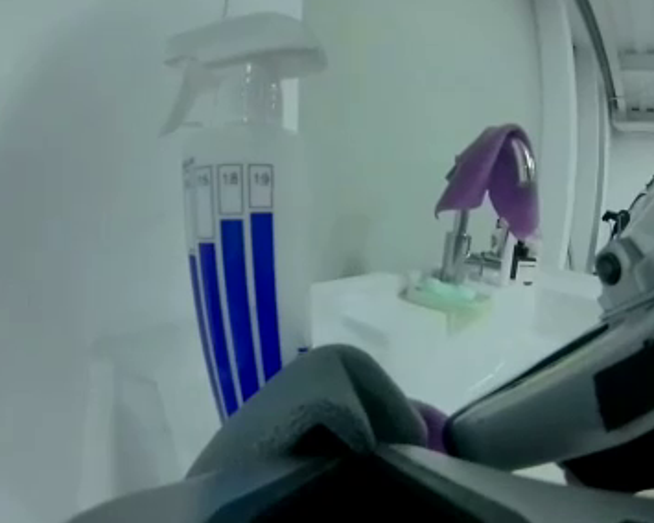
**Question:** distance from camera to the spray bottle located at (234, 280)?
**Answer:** The z-distance from the camera to the spray bottle located at (234, 280) is 0.115 m.

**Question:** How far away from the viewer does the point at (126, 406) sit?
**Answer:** The distance from the camera to the point at (126, 406) comes out to 0.184 m.

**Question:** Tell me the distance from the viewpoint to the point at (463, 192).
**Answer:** Looking through the camera, the point at (463, 192) is about 0.346 m away.

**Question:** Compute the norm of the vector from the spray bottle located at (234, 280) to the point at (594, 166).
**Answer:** The vector from the spray bottle located at (234, 280) to the point at (594, 166) has a length of 2.769 m.

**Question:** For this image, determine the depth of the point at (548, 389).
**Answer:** The scene depth at the point at (548, 389) is 0.065 m.

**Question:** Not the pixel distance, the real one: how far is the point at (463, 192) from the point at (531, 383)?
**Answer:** Going straight from the point at (463, 192) to the point at (531, 383) covers 0.326 m.

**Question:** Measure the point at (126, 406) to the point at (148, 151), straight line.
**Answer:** Measured in 3D, the distance from the point at (126, 406) to the point at (148, 151) is 0.226 m.

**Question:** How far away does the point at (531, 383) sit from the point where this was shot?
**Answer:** The depth of the point at (531, 383) is 0.071 m.

